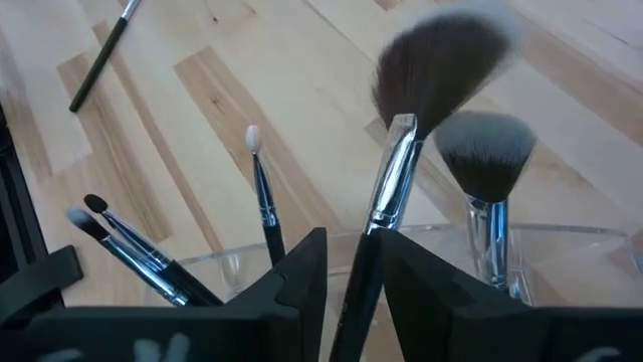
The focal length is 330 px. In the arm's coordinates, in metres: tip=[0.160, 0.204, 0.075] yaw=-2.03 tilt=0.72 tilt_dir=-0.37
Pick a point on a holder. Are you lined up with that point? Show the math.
Holder: pixel (563, 251)
Spot straight below the gripper: (353, 270)
Gap right in the picture ~ 0.124 m
Gap up in the picture ~ 0.009 m
Picture right, in the arm's axes = (cos(yaw), sin(yaw)) = (cos(-2.03), sin(-2.03)) = (-0.443, -0.896)
Picture up, in the arm's axes = (-sin(yaw), cos(yaw)) = (0.896, -0.443)
Move = gap right * picture right + gap up * picture up = 0.124 * (-0.443, -0.896) + 0.009 * (0.896, -0.443) = (-0.047, -0.115) m
New position = tip + move = (0.160, 0.204) + (-0.047, -0.115) = (0.113, 0.089) m
Distance to move = sqrt((-0.047)**2 + (-0.115)**2) = 0.124 m
Lined up (within 0.02 m)? 0.124 >= 0.02, so no
